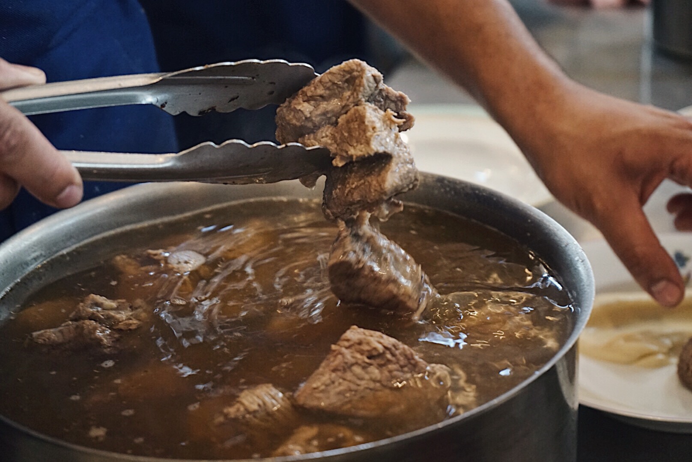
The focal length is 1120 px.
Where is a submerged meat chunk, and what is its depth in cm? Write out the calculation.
Pixel: (372, 378)
Edges: (299, 388), (450, 377)
Size in pixels = sqrt((450 - 299)**2 + (388 - 377)**2) = 151 px
Physical size ~ 7.5 cm
Distance from the camera = focal length * physical size / size in pixels = 1120 * 7.5 / 151 = 55.6 cm
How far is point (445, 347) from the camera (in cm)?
59.0
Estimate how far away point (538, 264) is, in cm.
65.8
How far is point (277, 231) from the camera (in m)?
0.73
